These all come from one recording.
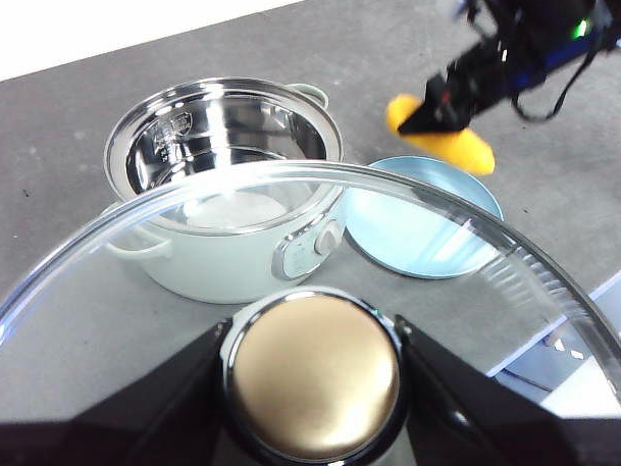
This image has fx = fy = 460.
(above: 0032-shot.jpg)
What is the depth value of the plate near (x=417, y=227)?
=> 57.8 cm
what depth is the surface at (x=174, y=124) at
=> 53.5 cm
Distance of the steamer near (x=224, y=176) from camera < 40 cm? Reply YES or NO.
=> YES
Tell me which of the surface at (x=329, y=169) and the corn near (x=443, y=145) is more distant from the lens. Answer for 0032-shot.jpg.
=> The corn near (x=443, y=145)
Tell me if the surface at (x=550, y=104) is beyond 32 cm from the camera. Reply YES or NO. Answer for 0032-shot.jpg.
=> YES
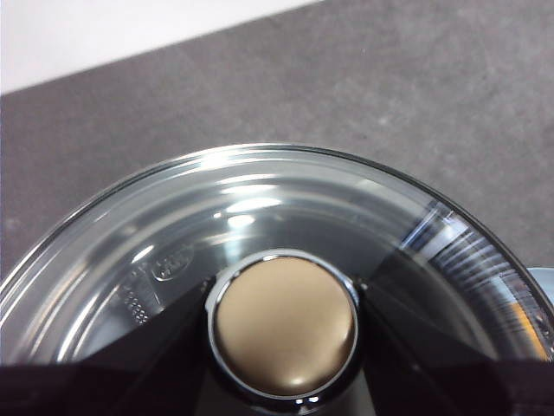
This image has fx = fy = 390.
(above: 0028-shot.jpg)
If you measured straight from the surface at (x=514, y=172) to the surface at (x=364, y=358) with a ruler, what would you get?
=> 41.6 cm
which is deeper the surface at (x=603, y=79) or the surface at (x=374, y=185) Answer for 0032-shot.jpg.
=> The surface at (x=603, y=79)
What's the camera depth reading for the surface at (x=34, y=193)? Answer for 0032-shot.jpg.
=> 60.2 cm
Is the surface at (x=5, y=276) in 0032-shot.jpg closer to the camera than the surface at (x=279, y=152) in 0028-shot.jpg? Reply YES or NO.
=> NO
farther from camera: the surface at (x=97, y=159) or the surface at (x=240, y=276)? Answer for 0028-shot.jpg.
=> The surface at (x=97, y=159)
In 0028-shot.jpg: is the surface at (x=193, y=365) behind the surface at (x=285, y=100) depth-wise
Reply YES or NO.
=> NO
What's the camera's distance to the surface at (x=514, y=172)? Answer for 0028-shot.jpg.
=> 44.3 cm
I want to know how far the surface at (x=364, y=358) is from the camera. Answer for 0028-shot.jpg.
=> 11.0 cm
